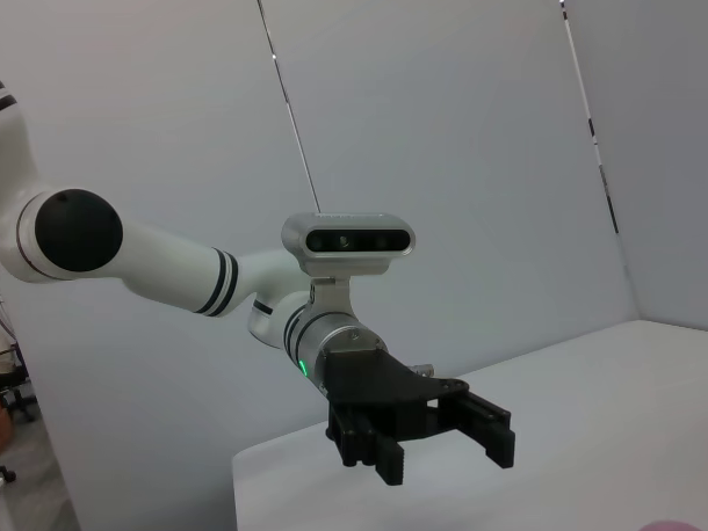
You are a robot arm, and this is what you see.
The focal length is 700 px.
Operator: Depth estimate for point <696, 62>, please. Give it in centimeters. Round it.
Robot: roughly 76 centimeters
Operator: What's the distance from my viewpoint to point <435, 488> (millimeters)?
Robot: roughly 644 millimeters
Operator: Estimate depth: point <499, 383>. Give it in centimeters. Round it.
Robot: roughly 90 centimeters
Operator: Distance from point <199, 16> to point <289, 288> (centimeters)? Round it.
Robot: roughly 43 centimeters
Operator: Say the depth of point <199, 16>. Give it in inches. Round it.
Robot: roughly 35 inches
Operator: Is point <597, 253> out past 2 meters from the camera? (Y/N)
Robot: N
